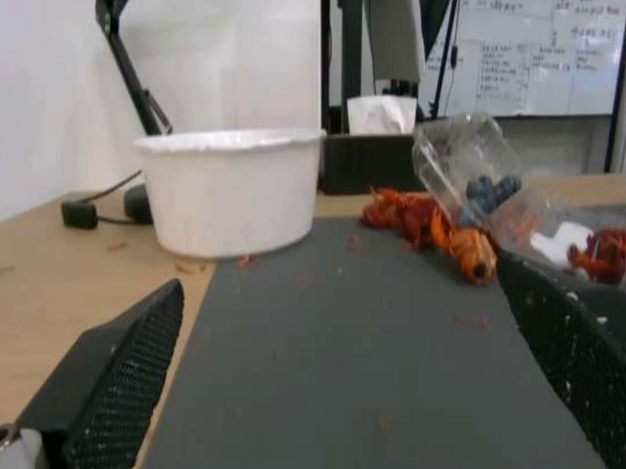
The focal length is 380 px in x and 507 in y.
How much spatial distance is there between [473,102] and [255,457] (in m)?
2.70

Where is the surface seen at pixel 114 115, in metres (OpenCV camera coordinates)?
(-0.379, -0.170, 0.713)

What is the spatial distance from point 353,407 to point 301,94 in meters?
0.56

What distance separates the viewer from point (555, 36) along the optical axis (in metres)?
2.50

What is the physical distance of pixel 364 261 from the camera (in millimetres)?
385

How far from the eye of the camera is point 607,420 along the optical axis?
0.08m

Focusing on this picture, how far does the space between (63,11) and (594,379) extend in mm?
844

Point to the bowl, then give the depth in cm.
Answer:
(233, 186), 36.4 cm

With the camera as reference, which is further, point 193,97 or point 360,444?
point 193,97

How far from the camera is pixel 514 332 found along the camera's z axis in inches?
10.42

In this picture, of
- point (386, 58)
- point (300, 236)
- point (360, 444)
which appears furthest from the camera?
point (386, 58)

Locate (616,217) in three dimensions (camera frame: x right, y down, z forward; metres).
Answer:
(0.393, -0.016, 0.492)

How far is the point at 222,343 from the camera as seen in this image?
258mm

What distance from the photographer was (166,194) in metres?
0.38

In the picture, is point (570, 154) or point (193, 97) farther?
point (570, 154)

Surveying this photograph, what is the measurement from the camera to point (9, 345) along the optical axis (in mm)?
261

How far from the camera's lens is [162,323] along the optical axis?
0.341ft
